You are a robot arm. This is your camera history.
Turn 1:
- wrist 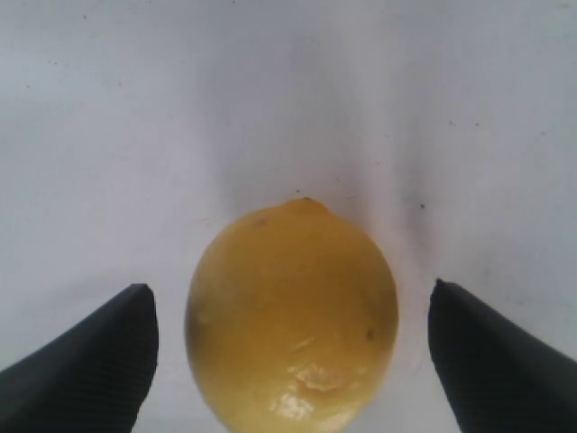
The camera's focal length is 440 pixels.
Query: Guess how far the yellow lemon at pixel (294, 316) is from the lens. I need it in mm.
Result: 92
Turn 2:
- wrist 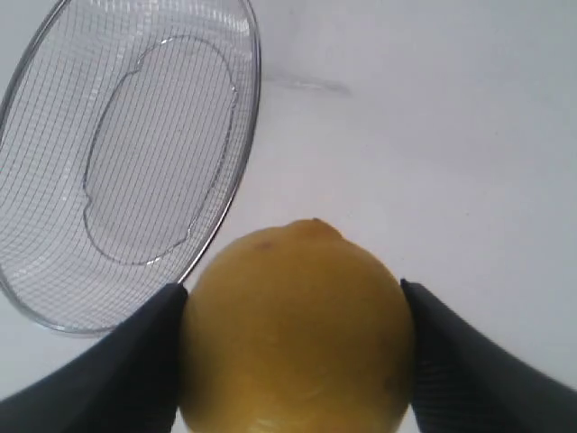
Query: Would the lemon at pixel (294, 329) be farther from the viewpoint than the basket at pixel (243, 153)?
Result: No.
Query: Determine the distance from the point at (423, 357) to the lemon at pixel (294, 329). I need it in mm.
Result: 31
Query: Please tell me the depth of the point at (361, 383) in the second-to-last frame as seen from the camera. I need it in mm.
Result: 94
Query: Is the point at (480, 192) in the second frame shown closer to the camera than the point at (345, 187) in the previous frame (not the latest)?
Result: No.
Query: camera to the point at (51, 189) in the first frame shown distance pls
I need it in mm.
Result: 188
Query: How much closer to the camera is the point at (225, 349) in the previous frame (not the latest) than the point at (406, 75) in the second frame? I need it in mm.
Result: 253
